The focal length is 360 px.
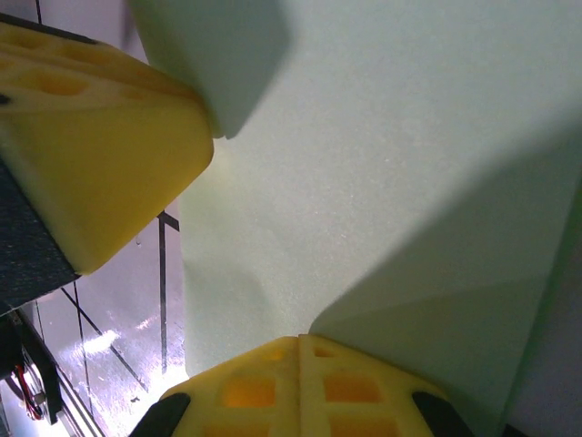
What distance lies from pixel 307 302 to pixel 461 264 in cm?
3.9

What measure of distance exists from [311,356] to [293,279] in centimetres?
2.0

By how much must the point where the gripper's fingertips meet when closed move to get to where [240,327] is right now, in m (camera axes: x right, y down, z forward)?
(-0.018, -0.002, 0.017)

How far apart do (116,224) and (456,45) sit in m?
0.068

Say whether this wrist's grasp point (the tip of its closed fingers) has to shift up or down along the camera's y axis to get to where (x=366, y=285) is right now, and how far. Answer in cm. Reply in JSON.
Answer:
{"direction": "up", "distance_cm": 2.1}

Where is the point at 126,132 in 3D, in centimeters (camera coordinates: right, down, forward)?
(-3.0, -1.7, 6.6)

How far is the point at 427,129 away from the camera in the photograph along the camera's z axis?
0.200 feet

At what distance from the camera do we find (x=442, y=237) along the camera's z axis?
6.4cm

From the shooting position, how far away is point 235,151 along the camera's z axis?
0.094 meters

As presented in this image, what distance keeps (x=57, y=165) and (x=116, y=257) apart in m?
0.115

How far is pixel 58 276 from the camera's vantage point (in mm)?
70

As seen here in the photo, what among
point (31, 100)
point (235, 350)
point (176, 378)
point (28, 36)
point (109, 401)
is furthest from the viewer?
point (109, 401)

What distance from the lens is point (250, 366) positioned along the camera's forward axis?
0.074 m

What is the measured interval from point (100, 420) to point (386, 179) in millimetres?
280

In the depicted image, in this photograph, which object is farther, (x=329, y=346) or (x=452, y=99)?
(x=329, y=346)

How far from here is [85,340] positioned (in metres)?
0.228

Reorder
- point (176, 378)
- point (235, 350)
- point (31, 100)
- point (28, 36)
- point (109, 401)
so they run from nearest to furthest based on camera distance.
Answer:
point (31, 100), point (28, 36), point (235, 350), point (176, 378), point (109, 401)

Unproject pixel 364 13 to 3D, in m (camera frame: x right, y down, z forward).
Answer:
(0.013, -0.037, 0.063)

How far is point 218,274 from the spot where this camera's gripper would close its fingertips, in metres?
0.036

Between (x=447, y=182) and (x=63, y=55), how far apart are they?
3.40 inches

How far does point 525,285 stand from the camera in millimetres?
56

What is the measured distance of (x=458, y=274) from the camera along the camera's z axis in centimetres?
6.3

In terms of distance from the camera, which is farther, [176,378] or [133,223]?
[176,378]

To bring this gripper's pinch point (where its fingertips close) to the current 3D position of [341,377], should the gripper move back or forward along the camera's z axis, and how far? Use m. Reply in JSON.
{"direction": "back", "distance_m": 0.023}

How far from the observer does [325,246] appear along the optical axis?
0.082m

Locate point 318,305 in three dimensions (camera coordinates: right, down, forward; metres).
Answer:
(0.007, 0.020, 0.087)

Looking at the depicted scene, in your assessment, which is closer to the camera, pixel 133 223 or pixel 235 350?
pixel 133 223
